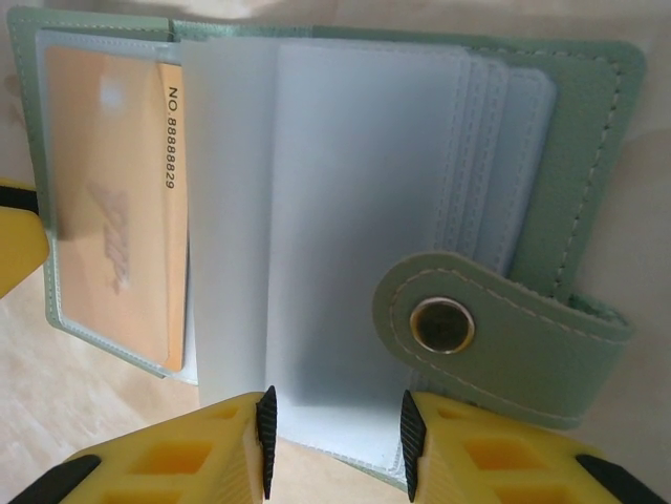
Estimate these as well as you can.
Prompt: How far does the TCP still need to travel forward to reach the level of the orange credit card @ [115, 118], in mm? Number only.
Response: 46

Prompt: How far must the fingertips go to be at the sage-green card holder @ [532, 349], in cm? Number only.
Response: 4.6

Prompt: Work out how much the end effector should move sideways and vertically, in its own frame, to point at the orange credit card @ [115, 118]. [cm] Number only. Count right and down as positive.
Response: -5.9, -5.8

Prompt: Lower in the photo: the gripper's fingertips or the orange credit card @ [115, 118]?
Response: the gripper's fingertips

